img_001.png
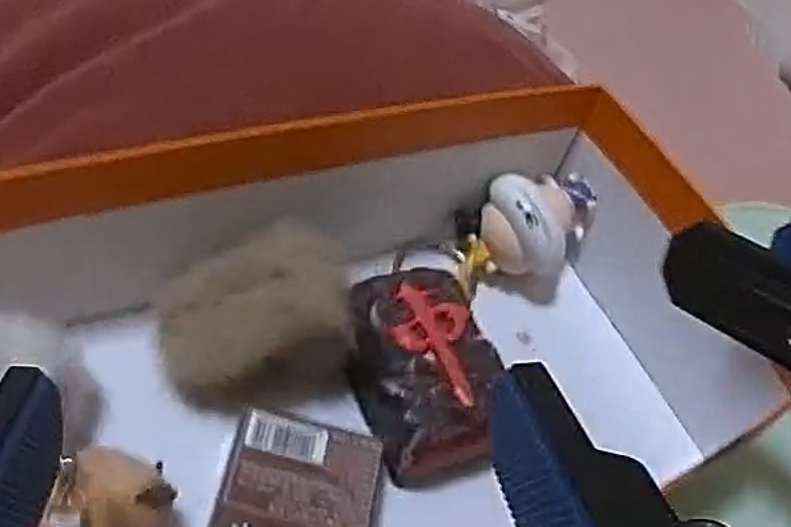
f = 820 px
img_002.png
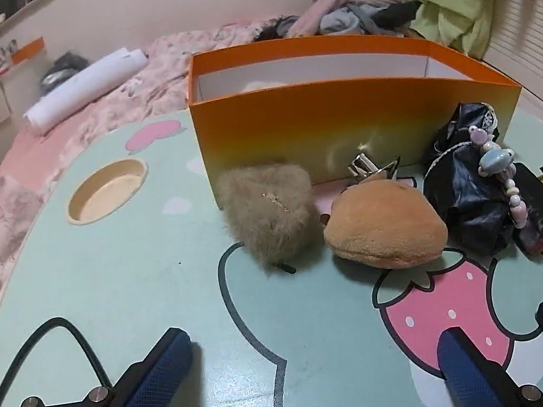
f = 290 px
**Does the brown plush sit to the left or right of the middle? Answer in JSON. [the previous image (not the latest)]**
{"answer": "left"}

